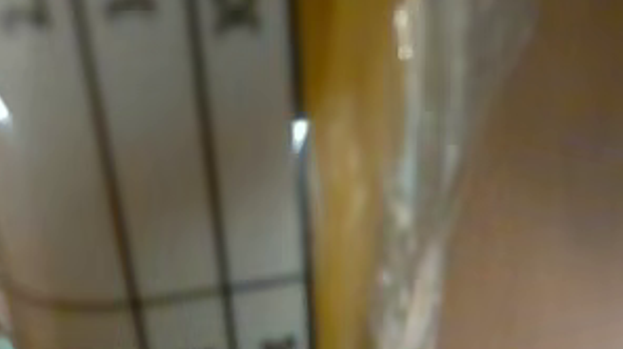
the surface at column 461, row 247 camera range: 29cm
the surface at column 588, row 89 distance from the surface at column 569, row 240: 6cm
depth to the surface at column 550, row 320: 29cm
